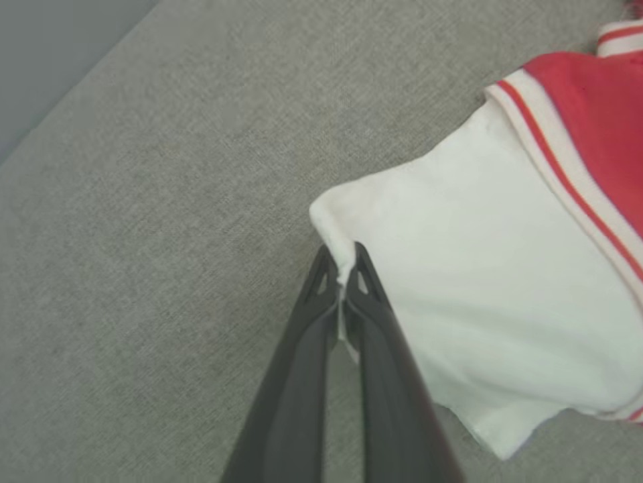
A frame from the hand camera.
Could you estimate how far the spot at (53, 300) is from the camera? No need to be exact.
16 cm

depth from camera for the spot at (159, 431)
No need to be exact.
15 cm

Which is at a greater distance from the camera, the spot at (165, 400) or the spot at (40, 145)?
the spot at (40, 145)

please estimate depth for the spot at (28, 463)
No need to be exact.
16 cm

